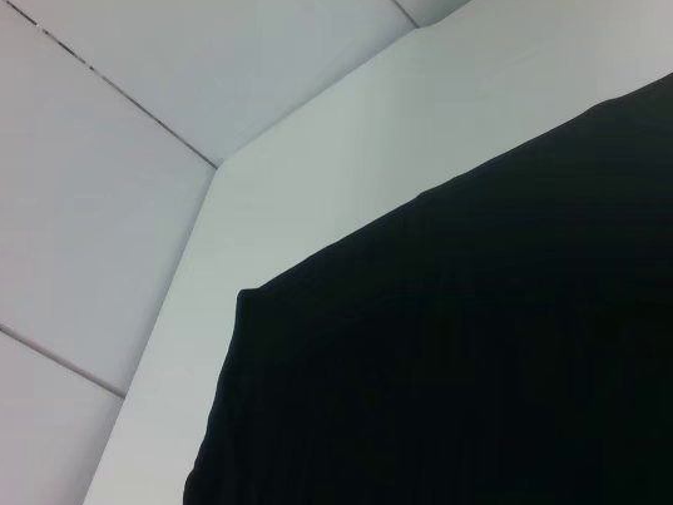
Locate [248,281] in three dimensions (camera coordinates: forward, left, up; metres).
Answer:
(0.843, 0.098, -0.032)

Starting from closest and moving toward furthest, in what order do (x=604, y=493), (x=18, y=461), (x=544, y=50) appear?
(x=604, y=493) → (x=544, y=50) → (x=18, y=461)

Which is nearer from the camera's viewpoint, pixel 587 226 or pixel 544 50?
pixel 587 226

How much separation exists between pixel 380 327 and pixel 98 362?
1.458ft

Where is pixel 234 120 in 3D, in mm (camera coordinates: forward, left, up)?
(1042, 139, 181)

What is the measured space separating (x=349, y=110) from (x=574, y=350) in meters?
0.506

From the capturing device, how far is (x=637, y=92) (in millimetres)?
542

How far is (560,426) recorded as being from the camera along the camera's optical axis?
0.440 meters

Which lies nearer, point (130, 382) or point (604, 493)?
point (604, 493)

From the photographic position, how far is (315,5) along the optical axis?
2.913ft

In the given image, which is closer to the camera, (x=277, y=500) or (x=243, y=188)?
(x=277, y=500)

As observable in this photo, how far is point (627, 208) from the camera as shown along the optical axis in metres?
0.489

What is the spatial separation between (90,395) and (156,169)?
322 mm

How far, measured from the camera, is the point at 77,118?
0.969m

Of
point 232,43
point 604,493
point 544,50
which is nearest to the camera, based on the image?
point 604,493

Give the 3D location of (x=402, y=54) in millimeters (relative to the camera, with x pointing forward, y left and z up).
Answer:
(875, -76, 227)

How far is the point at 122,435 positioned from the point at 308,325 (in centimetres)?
30.9

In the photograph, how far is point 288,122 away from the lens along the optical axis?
1.011m

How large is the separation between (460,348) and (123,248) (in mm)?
575

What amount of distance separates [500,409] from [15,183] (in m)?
0.658

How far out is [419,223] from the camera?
0.645m

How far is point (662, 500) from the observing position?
0.374m

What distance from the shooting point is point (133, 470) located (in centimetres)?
79.0
